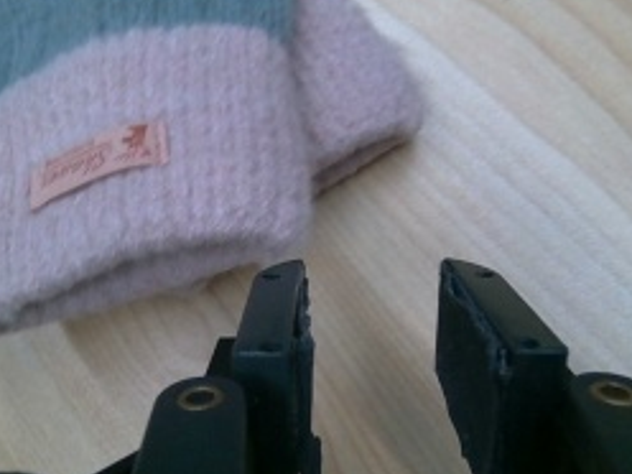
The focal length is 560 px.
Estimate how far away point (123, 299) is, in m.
0.119
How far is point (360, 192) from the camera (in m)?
0.141
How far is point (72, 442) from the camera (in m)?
0.132
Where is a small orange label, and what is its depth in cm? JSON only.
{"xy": [100, 169], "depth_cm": 10.8}
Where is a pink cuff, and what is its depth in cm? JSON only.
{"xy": [118, 217], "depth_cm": 10.4}
